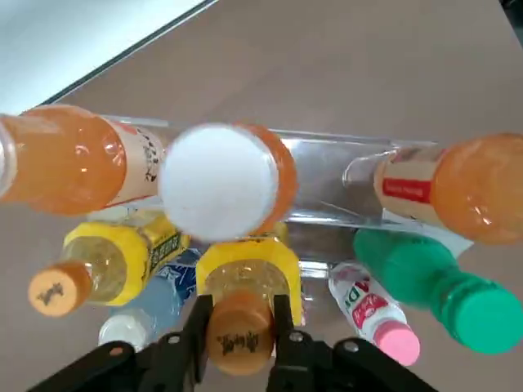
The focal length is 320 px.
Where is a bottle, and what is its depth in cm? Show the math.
Location: (418, 271)
Edge pixels: (423, 308), (455, 260)
Apparent size = √((455 - 423)² + (308 - 260)²) = 58 px
Real size ≈ 4.4 cm
Depth = focal length × real size / apparent size = 320 × 4.4 / 58 = 24.3 cm
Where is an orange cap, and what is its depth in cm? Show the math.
Location: (60, 287)
Edge pixels: (49, 268), (70, 311)
Apparent size = √((70 - 49)² + (311 - 268)²) = 48 px
Real size ≈ 2.8 cm
Depth = focal length × real size / apparent size = 320 × 2.8 / 48 = 18.7 cm
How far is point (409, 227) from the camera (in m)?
0.29
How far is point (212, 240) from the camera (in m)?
0.10
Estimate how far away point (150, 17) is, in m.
0.46
